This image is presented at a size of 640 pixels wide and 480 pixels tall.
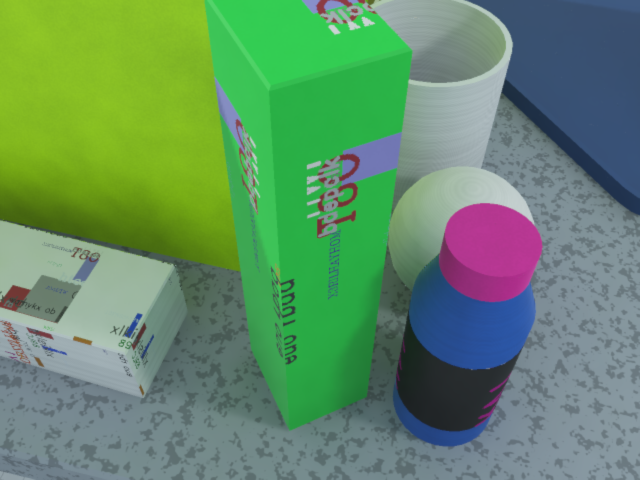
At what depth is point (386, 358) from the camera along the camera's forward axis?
1.006 ft

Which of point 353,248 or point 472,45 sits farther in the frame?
point 472,45

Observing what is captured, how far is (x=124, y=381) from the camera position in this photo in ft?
0.933

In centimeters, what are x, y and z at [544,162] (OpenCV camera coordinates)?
(13.0, -4.5, 39.0)

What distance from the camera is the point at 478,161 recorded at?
0.355 metres

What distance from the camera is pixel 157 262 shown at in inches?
11.53

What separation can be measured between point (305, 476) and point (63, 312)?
0.389ft

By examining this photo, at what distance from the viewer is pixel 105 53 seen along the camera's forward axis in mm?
251

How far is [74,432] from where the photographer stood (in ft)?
0.928

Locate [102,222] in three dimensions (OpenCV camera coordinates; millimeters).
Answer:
(-108, -9, 335)

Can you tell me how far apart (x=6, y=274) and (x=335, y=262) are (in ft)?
0.525

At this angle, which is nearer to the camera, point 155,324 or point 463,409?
point 463,409

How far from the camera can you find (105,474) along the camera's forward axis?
0.272 m

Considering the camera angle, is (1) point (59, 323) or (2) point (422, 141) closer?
(1) point (59, 323)

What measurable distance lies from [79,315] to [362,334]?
116 mm

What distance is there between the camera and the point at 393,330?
12.45 inches

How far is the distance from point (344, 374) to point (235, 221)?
0.254ft

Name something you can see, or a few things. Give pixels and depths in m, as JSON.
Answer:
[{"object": "bottle", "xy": [467, 324], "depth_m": 0.218}]
